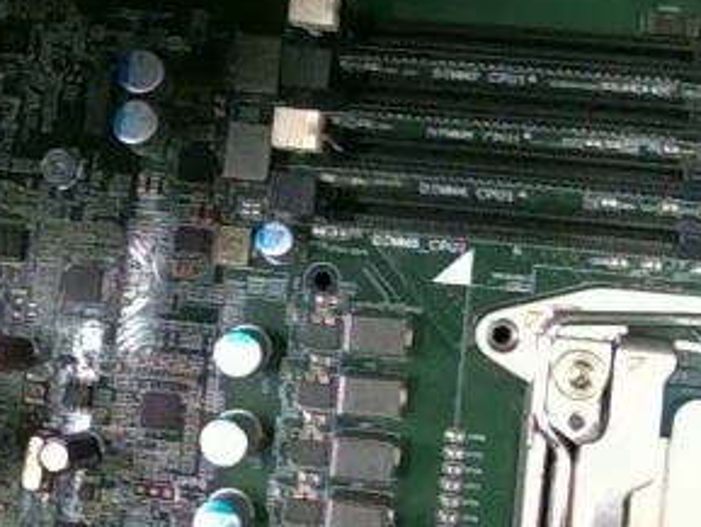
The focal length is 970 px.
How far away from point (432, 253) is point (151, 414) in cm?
5.7

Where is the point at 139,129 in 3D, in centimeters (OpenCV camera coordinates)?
(-3.7, -2.3, 16.7)

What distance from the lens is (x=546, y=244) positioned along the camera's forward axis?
0.543 ft

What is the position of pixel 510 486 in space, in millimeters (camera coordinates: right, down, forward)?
(27, 38, 165)

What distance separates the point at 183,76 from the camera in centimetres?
17.4

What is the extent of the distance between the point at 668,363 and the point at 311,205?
0.207 ft

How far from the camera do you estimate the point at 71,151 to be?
0.575 ft

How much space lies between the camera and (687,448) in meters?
0.155

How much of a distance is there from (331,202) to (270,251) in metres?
0.013

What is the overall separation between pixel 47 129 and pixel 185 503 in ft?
0.236

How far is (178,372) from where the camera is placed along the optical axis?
172 millimetres

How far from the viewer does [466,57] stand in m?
0.167

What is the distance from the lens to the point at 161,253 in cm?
17.3

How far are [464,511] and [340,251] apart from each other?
1.93 inches

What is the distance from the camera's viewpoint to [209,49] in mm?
173

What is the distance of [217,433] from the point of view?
16.4 centimetres

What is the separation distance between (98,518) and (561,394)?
8.4 cm

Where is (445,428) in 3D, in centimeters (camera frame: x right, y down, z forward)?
(1.6, 2.8, 16.6)
